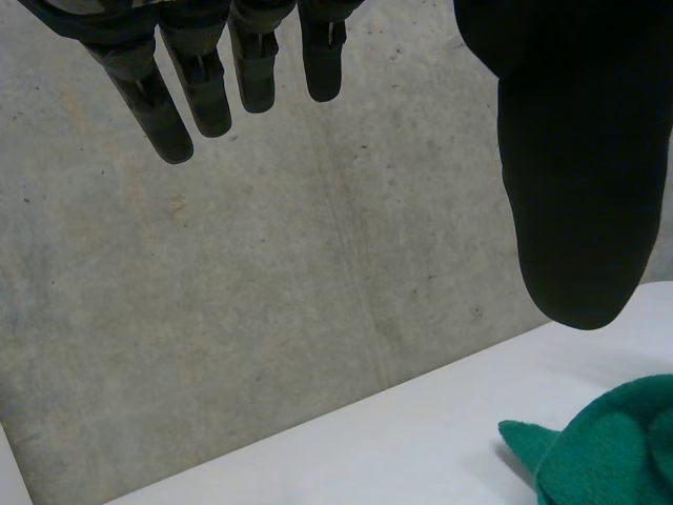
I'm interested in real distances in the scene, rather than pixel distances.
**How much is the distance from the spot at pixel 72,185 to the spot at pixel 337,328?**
0.467 metres.

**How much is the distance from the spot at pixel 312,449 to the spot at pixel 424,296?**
0.325 metres.

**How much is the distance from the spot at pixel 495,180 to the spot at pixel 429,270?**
0.220 metres.

